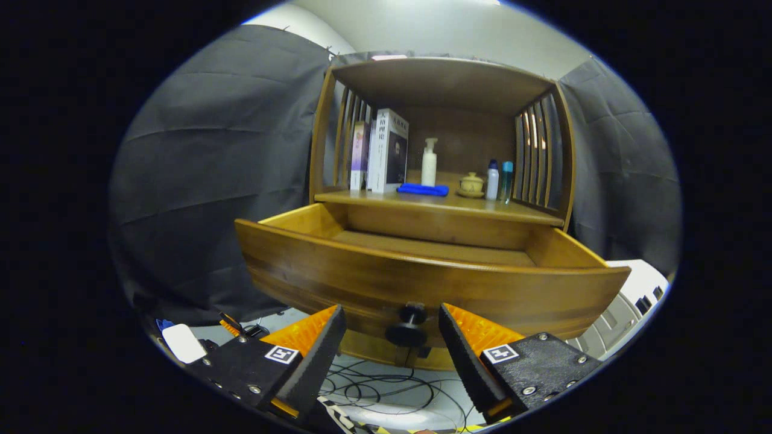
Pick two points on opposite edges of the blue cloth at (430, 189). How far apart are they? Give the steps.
Physical span ≈ 14.2 cm
Edge pixels: (397, 188), (449, 191)
Span in the image = sqrt((449 - 397)^2 + (191 - 188)^2) = 52 px
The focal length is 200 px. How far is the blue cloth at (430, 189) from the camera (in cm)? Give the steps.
Depth = focal length * physical span / span in the image = 200 * 14.2 / 52 = 54.6 cm
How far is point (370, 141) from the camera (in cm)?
52.3
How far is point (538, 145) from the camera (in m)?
0.375
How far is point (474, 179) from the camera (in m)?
0.513
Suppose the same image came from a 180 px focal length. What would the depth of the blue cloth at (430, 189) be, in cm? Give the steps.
Depth = focal length * physical span / span in the image = 180 * 14.2 / 52 = 49.2 cm
